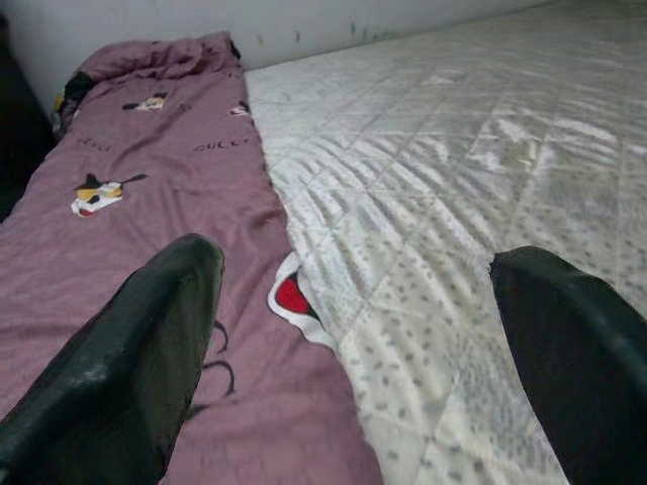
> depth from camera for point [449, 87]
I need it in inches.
approximately 34.6 inches
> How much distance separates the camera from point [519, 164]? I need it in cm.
approximately 56.4 centimeters
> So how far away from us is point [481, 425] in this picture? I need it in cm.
approximately 28.1 centimeters
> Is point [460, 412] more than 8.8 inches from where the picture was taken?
yes
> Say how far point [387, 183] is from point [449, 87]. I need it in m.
approximately 0.428 meters
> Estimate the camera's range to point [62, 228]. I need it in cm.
approximately 58.9 centimeters
